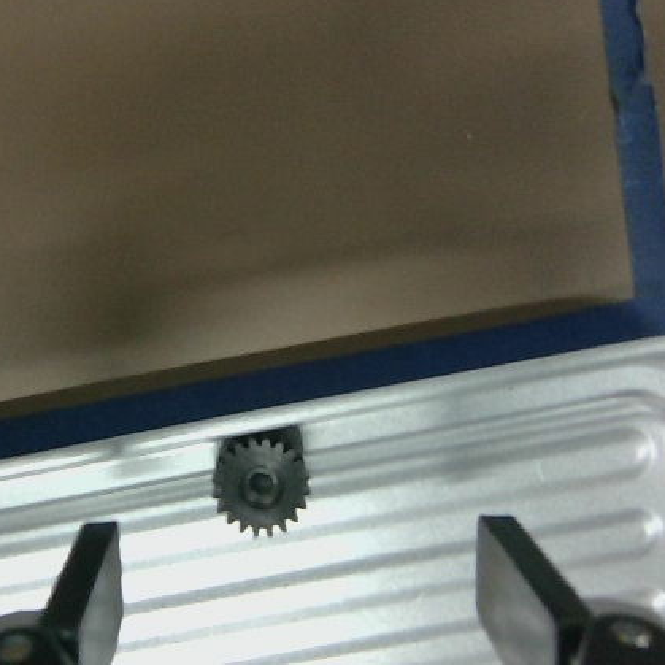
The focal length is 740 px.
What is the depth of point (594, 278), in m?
0.169
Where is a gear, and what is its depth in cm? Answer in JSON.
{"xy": [261, 475], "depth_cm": 16.0}
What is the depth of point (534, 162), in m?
0.166
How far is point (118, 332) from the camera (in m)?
0.169
